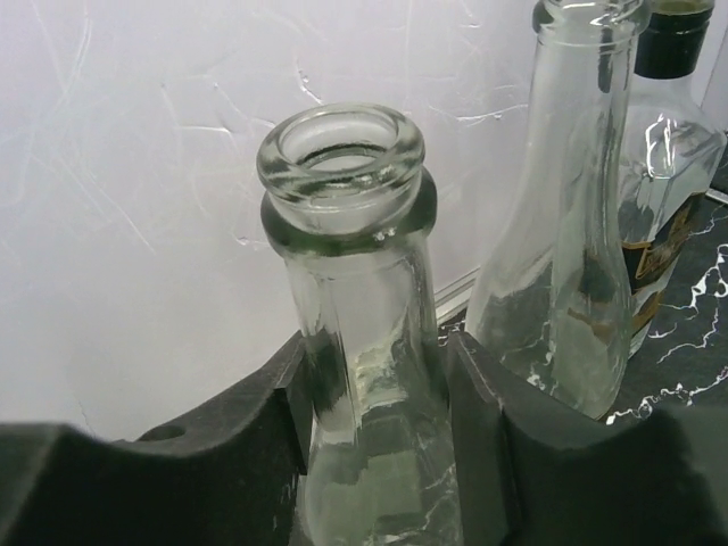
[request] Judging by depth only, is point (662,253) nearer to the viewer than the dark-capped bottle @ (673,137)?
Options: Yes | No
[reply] No
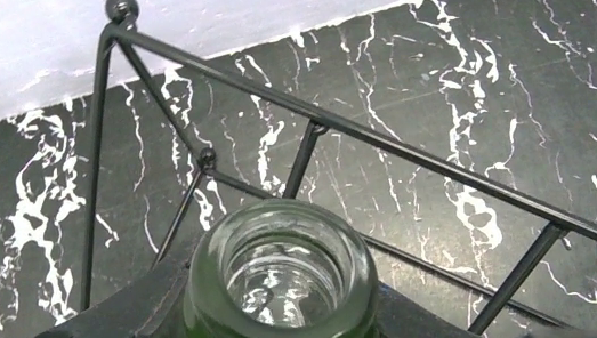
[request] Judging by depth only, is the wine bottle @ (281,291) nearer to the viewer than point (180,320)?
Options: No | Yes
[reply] No
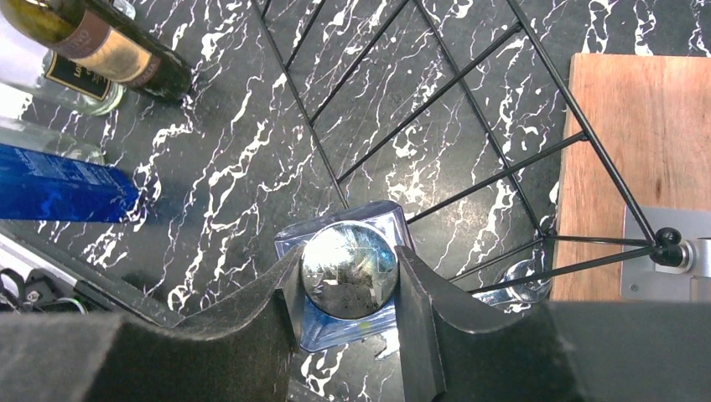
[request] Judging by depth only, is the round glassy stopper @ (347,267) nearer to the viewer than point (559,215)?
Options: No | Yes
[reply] Yes
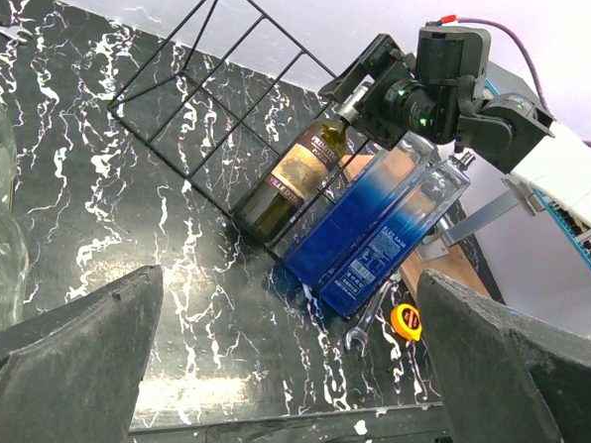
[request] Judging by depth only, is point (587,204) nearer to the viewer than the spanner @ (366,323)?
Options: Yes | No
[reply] Yes
